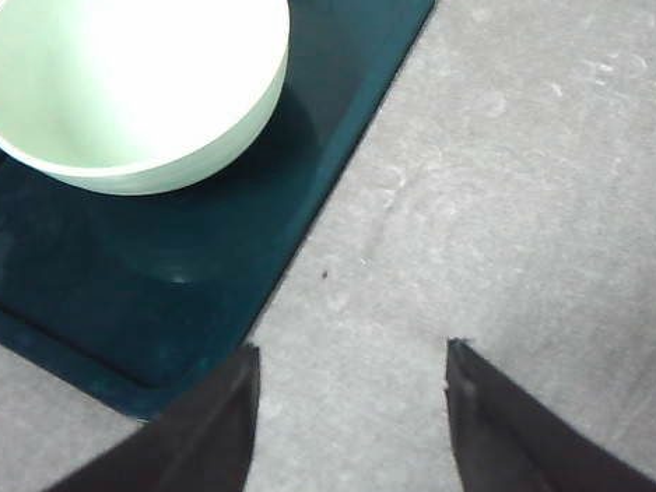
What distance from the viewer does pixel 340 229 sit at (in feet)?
0.937

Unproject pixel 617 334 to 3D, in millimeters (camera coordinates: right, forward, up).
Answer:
(117, 254, -36)

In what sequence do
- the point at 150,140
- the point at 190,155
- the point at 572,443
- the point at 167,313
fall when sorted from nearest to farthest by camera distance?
1. the point at 572,443
2. the point at 190,155
3. the point at 167,313
4. the point at 150,140

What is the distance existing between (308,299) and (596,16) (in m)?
0.206

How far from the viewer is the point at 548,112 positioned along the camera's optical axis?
29.6 centimetres

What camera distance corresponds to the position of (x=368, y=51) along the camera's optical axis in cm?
31.7

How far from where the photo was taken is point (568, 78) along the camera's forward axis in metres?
0.302

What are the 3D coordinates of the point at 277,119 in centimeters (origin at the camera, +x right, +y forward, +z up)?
(-2.5, 30.9, 6.2)

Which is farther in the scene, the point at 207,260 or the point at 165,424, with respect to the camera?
the point at 207,260

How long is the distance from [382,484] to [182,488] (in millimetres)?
176

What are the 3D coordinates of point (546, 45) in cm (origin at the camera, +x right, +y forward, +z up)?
(11.0, 31.0, 10.1)

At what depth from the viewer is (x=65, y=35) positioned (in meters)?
0.297

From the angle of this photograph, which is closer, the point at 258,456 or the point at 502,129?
the point at 258,456

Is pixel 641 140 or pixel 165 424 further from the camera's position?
pixel 641 140

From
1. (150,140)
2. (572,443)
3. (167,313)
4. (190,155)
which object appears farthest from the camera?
(150,140)

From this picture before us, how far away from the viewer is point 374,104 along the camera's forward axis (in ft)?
0.994

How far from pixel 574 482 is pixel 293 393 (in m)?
0.192

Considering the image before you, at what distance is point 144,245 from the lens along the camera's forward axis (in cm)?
29.0

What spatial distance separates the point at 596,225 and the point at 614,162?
0.034 m

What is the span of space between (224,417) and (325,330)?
0.559 feet

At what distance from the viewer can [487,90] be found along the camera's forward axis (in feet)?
0.998

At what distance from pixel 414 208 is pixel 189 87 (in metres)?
0.127

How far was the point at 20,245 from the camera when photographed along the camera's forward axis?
29.7 cm
